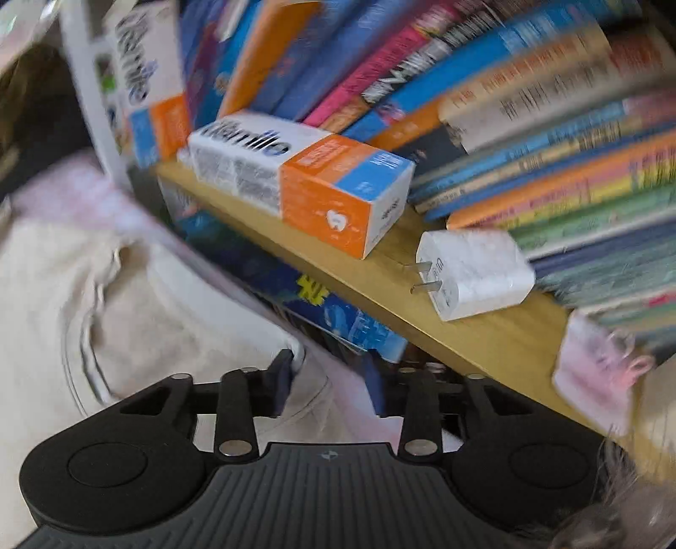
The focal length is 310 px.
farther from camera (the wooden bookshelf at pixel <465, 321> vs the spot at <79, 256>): the spot at <79, 256>
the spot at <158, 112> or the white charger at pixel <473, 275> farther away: the spot at <158, 112>
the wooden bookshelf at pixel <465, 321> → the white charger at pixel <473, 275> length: 0.026 m
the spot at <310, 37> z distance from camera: 0.150 m
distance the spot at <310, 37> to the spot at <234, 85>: 0.074 m
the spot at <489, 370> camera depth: 0.131 m
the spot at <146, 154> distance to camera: 0.228 m
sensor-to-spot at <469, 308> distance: 0.139 m
